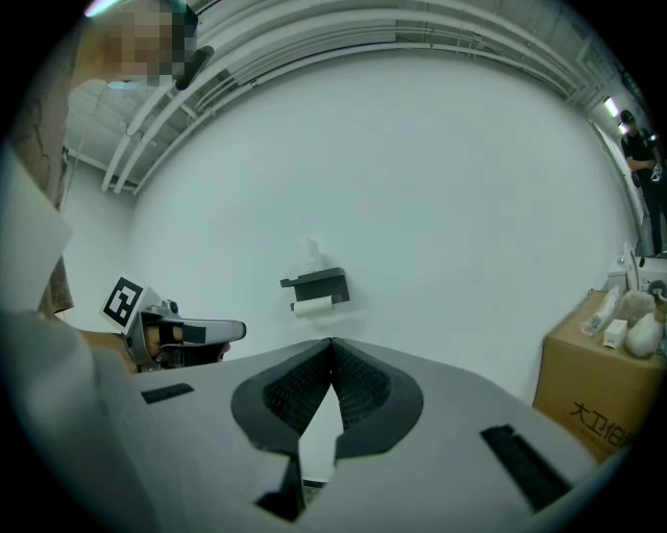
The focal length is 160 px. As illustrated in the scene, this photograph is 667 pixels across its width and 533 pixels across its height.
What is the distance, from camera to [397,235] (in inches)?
17.97

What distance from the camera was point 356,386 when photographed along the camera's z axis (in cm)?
7.6

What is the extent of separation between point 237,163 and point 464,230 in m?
1.001

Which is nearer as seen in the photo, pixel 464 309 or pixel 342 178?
pixel 464 309

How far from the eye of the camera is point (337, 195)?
1.672ft

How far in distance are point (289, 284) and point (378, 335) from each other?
30.1cm

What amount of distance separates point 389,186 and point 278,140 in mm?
553

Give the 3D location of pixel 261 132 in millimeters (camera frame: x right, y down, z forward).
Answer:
(-374, -678, 629)

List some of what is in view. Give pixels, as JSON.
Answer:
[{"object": "holder", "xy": [317, 283]}]

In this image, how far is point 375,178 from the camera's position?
0.490 meters

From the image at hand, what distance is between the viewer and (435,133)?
0.463 meters

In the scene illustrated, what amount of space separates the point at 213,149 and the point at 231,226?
2.172 feet

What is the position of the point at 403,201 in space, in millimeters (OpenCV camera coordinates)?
(226, -202, 463)

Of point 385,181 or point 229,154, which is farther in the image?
point 229,154

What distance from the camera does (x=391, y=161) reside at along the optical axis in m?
0.486

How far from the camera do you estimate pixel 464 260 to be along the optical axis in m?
0.405

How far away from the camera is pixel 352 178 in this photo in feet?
1.660

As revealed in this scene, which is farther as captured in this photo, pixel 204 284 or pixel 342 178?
pixel 204 284
